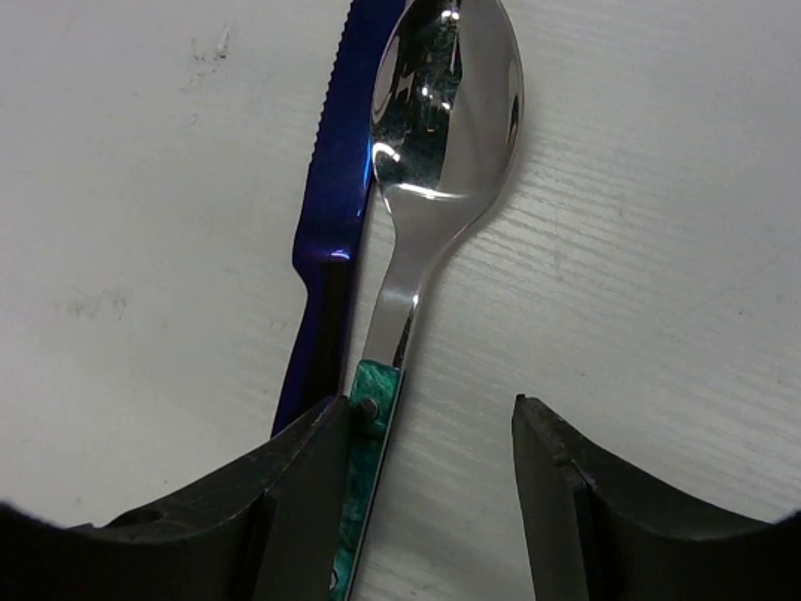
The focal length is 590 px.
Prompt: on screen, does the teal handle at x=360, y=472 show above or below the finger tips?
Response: The teal handle at x=360, y=472 appears below the finger tips in the image.

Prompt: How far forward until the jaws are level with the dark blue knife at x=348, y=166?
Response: 5.9 cm along the approach axis.

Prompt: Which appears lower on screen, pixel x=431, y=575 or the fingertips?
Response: Pixel x=431, y=575 is lower in the frame.

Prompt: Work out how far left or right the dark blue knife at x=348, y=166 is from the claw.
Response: 2.3 cm left, more or less.

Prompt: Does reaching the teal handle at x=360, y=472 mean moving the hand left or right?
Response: Confirmed: left.

